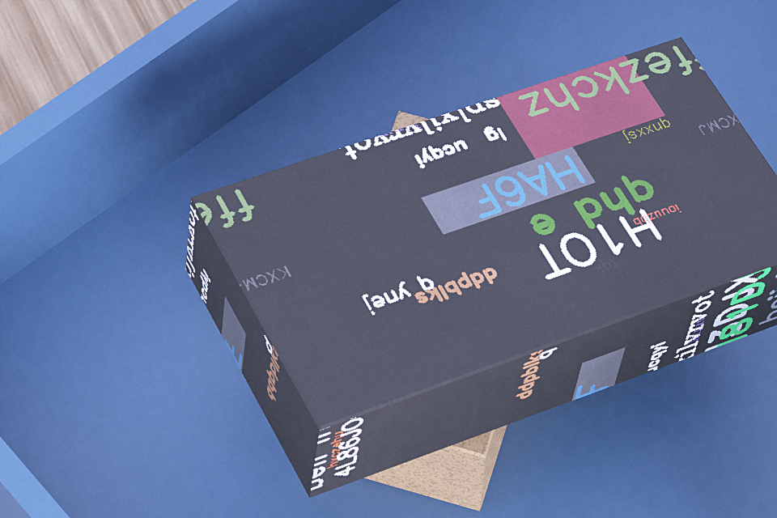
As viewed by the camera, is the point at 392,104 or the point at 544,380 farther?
the point at 392,104

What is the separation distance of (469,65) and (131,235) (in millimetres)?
137

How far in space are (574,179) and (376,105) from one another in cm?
13.6

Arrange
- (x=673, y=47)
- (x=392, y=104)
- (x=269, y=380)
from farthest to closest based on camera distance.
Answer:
(x=392, y=104), (x=673, y=47), (x=269, y=380)

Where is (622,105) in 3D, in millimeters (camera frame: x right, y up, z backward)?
(76, 49, -934)

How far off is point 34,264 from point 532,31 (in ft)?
0.654

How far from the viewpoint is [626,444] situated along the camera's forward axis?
971 mm

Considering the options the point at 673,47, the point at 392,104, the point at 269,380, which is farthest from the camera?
the point at 392,104

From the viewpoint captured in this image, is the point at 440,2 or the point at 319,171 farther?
the point at 440,2

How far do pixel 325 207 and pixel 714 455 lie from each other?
0.168 metres

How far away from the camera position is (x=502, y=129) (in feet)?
3.029

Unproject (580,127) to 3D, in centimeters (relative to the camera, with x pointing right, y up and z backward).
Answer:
(6.2, 4.2, -92.7)

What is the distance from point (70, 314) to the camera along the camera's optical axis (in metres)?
0.991

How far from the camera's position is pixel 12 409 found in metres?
0.974

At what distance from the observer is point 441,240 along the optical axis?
89.5 cm

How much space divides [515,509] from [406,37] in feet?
0.614

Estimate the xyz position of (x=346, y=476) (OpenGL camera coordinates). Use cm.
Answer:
(-1.3, -6.6, -88.1)

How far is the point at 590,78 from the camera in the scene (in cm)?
93.9

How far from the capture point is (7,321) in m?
0.989

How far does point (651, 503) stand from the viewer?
0.961 m

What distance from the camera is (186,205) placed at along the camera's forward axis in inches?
39.81

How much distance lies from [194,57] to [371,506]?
16.2 centimetres
